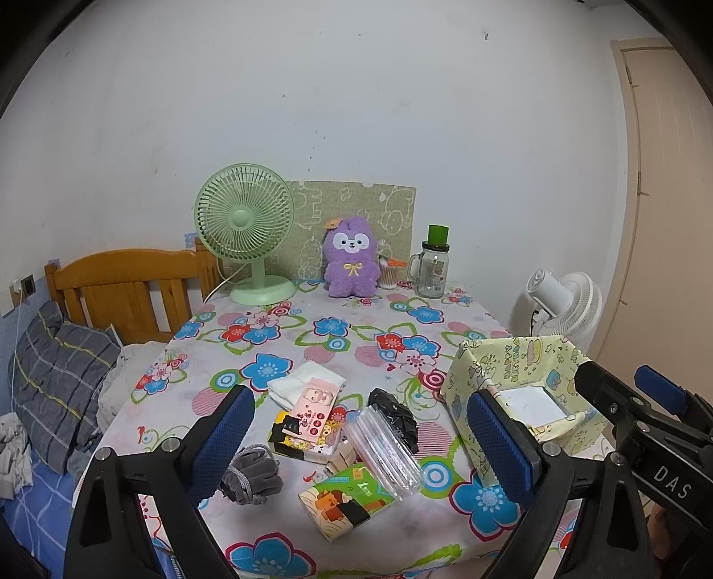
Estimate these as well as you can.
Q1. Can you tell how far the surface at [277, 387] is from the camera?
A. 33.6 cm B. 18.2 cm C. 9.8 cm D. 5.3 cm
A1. A

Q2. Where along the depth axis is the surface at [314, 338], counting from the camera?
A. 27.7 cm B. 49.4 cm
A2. B

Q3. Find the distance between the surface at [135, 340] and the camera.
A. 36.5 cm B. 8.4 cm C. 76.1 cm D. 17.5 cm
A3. C

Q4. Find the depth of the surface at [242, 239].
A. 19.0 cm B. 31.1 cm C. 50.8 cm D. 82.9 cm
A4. C

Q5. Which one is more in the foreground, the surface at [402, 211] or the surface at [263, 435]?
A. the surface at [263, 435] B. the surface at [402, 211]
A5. A

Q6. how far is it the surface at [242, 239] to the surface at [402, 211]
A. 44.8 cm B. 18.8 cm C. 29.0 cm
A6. A

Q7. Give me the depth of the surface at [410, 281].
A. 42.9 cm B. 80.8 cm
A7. B

